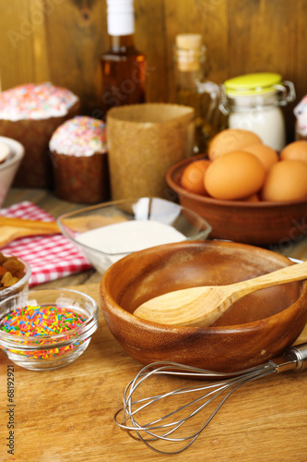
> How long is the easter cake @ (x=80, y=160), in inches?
Around 3.8 inches long.
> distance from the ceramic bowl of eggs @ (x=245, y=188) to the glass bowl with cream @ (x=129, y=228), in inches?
The distance is about 4.6 inches.
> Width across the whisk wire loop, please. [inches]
Roughly 2.3 inches.
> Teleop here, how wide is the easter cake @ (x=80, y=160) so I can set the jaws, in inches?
2.4 inches or so.
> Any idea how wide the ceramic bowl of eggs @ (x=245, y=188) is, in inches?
roughly 5.2 inches
